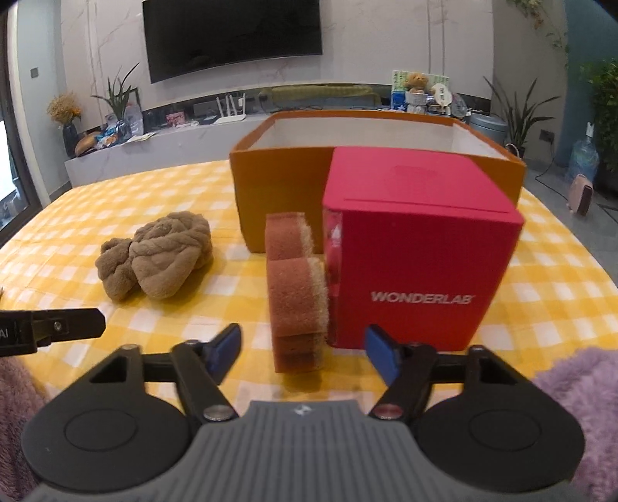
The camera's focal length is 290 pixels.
Prompt: farther from camera: the point at (321,39) than the point at (193,136)?
Response: no

Prompt: farther from camera: the point at (304,63) than the point at (413,265)?
Response: yes

Prompt: farther from camera: the point at (102,68) than the point at (261,362)?
Response: yes

Prompt: Please report the distance between the lens and the point at (263,83). Answer in m.
Response: 1.66 meters, roughly.

Prompt: Q: distance between the point at (321,39) and the point at (102,68) (m)?
Response: They're about 1.79 meters apart.

